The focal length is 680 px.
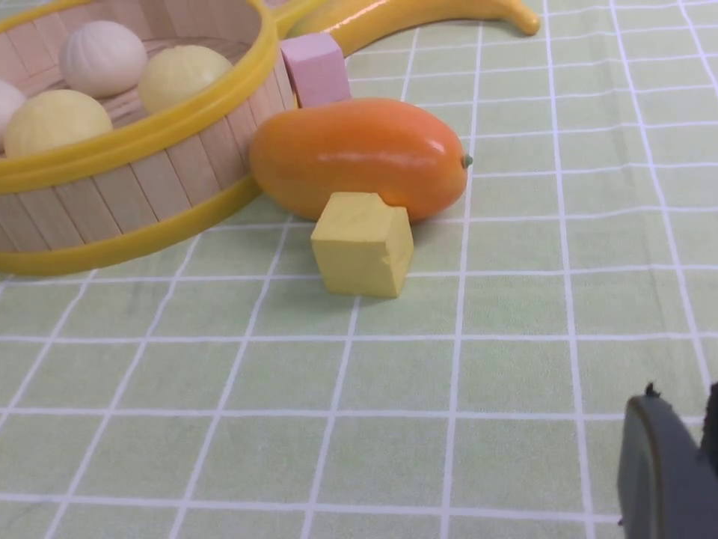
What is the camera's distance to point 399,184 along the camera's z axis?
32.4 centimetres

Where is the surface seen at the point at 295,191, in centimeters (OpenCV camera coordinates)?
(-3.2, -4.0, 34.9)

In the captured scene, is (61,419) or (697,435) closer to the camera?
(697,435)

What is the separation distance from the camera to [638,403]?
0.338 feet

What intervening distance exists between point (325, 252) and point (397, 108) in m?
0.081

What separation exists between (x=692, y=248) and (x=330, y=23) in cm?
31.3

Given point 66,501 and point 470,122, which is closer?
point 66,501

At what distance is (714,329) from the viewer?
0.275 meters

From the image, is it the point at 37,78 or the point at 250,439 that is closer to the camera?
the point at 250,439

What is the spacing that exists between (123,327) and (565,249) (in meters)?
0.219

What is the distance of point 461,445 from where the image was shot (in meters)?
0.262

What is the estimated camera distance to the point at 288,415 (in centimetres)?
28.9

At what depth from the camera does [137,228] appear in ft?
1.209

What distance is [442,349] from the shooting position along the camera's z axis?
298mm

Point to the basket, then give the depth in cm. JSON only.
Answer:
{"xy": [110, 187], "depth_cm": 34.9}

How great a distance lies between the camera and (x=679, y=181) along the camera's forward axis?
347mm

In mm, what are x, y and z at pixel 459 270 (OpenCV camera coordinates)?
(50, 1, 332)

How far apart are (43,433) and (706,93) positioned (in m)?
0.401
